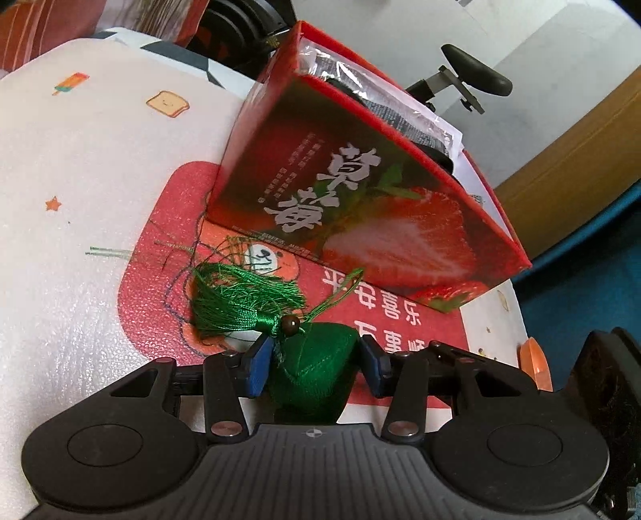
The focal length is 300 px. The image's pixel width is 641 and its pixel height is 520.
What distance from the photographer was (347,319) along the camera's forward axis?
9.54 inches

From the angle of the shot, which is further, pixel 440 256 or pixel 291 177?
pixel 440 256

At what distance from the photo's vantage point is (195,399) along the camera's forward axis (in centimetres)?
13.7

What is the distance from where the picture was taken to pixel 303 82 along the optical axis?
12.6cm

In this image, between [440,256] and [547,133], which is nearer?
[440,256]

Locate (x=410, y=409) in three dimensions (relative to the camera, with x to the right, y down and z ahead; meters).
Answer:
(0.024, 0.035, 0.066)

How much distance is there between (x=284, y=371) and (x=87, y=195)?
6.66 inches

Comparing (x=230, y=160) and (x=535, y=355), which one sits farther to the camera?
(x=535, y=355)

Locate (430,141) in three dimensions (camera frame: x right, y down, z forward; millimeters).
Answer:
(145, -162, 335)

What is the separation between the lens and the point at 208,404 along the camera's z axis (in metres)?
0.068

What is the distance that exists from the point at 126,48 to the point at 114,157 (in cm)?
22.5

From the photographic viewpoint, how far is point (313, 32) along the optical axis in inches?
10.07

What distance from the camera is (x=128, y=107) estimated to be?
206mm

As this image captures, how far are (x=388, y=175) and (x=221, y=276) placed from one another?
123 millimetres

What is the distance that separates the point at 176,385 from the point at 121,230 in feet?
0.407

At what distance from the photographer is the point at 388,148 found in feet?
0.521

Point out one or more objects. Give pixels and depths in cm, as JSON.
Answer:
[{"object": "green sachet", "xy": [316, 372], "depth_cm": 13.0}, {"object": "open red strawberry box", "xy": [360, 208], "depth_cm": 19.8}, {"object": "table", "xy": [72, 248], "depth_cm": 13.3}]

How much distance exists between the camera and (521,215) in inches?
26.16
